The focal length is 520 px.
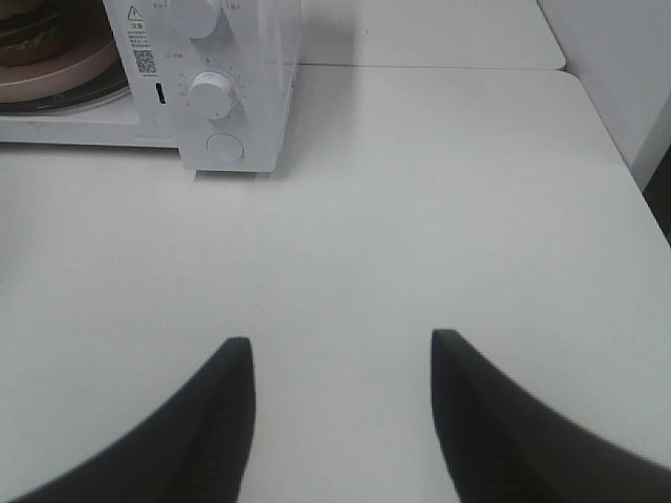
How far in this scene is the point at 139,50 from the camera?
42.9 cm

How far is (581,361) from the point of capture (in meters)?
0.39

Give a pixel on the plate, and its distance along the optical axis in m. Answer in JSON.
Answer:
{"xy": [63, 77], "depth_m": 0.533}

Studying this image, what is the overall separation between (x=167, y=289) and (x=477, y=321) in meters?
0.25

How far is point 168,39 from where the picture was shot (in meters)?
0.42

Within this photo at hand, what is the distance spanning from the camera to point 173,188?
0.53 meters

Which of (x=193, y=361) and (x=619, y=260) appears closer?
(x=193, y=361)

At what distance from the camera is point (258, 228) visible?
0.49m

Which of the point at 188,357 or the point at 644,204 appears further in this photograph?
the point at 644,204

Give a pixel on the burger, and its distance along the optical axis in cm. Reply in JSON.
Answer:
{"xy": [23, 40], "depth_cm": 52.2}

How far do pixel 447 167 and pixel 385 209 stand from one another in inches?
3.64

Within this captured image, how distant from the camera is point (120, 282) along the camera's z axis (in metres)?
0.45

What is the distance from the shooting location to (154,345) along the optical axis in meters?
0.40

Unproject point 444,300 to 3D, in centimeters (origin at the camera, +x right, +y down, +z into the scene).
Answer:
(8.8, 5.5, 42.9)

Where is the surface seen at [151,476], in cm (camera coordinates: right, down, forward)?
(-2.3, 3.1, 6.6)

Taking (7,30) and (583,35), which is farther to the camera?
(583,35)

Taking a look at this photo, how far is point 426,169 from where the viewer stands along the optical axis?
1.778 ft

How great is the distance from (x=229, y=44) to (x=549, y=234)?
0.32m

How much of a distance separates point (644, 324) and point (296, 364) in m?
0.27
